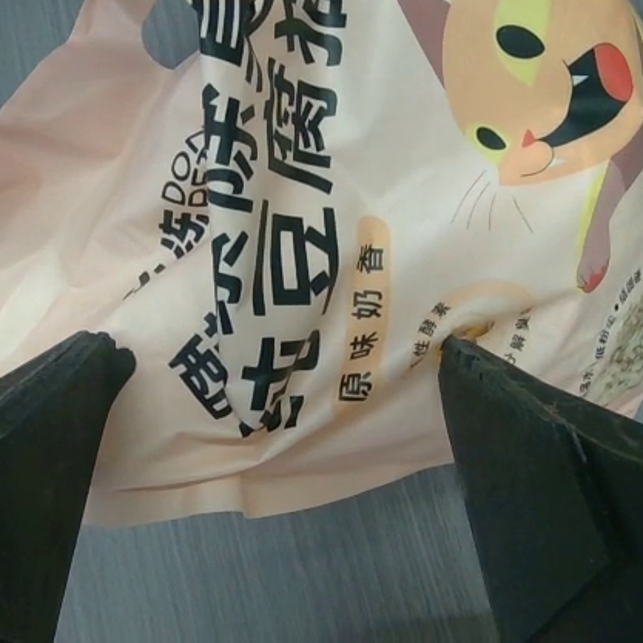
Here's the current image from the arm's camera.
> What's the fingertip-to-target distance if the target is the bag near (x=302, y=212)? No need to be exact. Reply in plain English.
roughly 4 cm
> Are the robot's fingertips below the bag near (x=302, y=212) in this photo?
yes
